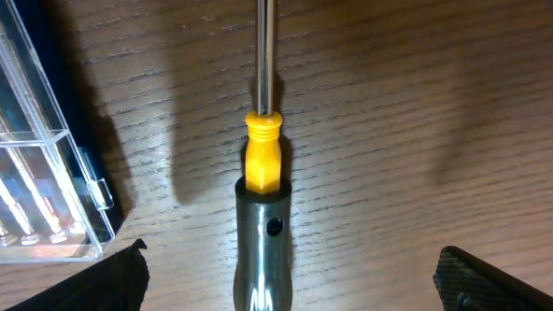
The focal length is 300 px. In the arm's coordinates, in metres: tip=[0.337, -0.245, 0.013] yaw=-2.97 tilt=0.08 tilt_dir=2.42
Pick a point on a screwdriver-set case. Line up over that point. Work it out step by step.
Screwdriver-set case: at (58, 216)
Going straight down, the gripper lands at: (286, 250)
Gap right in the picture ~ -0.079 m
Gap up in the picture ~ 0.010 m
Picture right, in the arm's axes = (cos(yaw), sin(yaw)) = (cos(-2.97), sin(-2.97)) = (-0.985, -0.171)
Picture up, in the arm's axes = (-sin(yaw), cos(yaw)) = (0.171, -0.985)
Move = gap right * picture right + gap up * picture up = -0.079 * (-0.985, -0.171) + 0.010 * (0.171, -0.985) = (0.080, 0.004) m
Target = tip + move = (0.337, -0.245) + (0.080, 0.004) = (0.417, -0.241) m
Distance to move = sqrt(0.080**2 + 0.004**2) = 0.080 m
Already lined up (within 0.02 m)? 0.080 >= 0.02, so no
